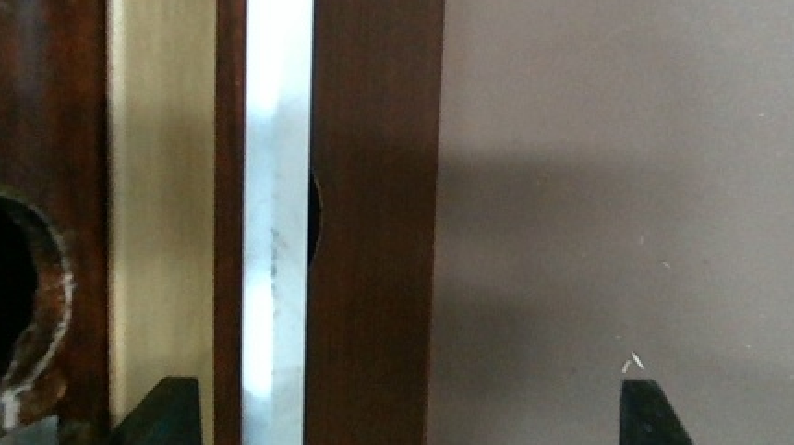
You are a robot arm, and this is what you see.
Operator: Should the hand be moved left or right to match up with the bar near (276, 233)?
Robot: left
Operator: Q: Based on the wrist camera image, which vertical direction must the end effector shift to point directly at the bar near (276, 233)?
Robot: up
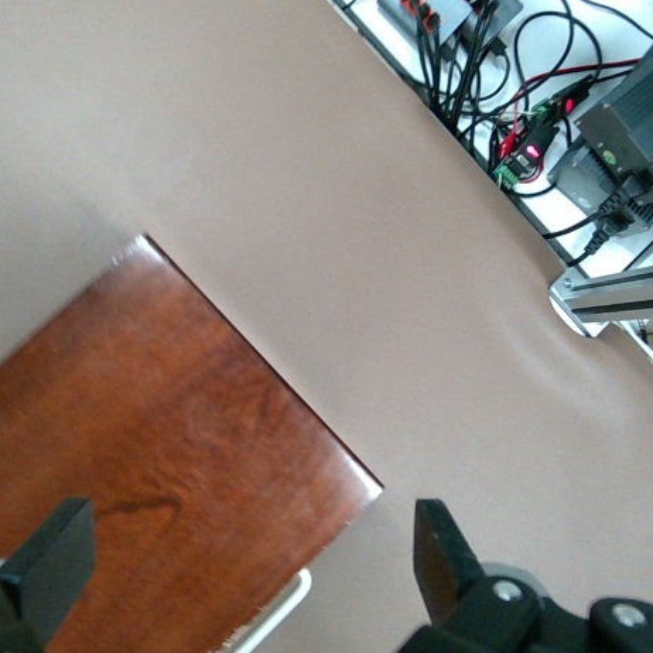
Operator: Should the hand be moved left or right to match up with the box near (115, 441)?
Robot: left
